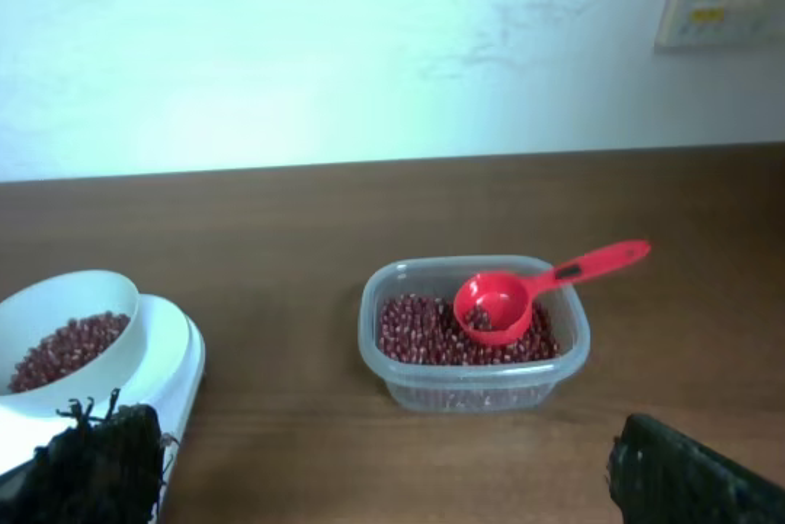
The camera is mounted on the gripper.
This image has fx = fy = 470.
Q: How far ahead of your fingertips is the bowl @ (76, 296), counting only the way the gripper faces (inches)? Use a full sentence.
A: Moving straight along its axis, the tool tip reaches the level of the bowl @ (76, 296) after 10.6 inches.
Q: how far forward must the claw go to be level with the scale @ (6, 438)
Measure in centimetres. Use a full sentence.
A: The scale @ (6, 438) lies ahead of the gripper tips, along the gripper axis, by 18.2 centimetres.
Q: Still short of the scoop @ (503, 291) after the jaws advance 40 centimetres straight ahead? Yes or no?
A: no
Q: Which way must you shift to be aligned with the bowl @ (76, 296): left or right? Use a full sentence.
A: To bring the tool in line with the bowl @ (76, 296), nudge it left.
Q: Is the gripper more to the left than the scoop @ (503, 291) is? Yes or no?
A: yes
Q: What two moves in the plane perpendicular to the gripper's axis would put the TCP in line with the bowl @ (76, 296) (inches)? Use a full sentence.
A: It's 10.5 inches left and 4.6 inches down in the gripper's frame.
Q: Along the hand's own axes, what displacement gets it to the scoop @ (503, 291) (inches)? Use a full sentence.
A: It's 3.4 inches right, 4.3 inches down and 10.5 inches forward in the gripper's frame.
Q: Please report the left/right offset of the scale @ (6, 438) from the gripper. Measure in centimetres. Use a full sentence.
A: The left/right gap between the gripper fingers and the scale @ (6, 438) measures 28.4 centimetres left.
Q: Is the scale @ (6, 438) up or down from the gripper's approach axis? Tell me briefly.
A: The gripper should go down.
